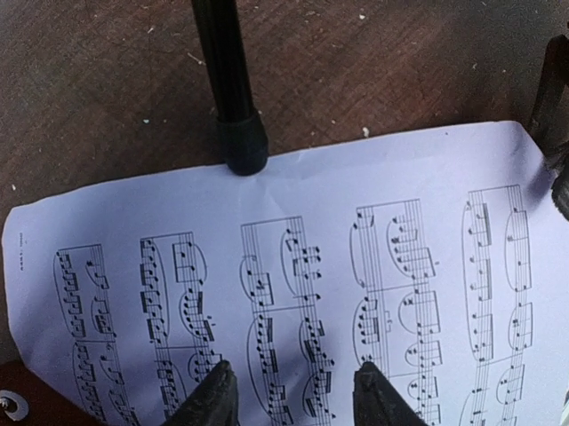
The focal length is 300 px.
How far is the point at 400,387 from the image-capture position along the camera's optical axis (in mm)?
111

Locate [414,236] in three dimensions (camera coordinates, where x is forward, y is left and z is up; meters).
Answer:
(0.119, -0.051, -0.006)

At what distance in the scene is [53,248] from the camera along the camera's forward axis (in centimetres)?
11.7

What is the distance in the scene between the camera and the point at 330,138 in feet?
0.409

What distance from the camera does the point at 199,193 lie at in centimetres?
12.0

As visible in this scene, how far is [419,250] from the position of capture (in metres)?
0.118

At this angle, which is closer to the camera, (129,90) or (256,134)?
(256,134)

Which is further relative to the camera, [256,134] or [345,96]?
[345,96]

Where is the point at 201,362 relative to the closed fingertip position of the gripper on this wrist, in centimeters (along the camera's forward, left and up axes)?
(1.9, 3.9, -0.6)

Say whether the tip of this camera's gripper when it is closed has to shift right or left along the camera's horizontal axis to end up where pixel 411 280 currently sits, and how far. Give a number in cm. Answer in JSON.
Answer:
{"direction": "right", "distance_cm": 4.8}

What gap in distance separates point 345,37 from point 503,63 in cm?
10.1

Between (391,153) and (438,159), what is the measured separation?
2.3 centimetres

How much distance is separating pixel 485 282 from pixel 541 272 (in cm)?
4.1

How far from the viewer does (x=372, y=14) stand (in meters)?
0.134

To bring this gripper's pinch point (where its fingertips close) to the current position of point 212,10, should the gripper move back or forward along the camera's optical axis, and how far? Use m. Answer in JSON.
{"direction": "back", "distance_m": 0.024}

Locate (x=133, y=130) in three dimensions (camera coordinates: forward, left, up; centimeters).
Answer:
(12.5, 7.6, 4.3)

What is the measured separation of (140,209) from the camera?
119 mm

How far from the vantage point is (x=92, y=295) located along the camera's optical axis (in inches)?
4.52

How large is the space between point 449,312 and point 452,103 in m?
0.101

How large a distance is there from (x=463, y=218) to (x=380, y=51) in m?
0.091

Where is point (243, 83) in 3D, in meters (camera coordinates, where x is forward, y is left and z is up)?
(0.090, 0.016, 0.045)

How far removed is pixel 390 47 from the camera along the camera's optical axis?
5.17 inches

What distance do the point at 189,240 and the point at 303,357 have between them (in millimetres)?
67

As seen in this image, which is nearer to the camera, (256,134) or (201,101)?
(256,134)

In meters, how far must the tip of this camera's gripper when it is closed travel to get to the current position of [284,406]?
0.031
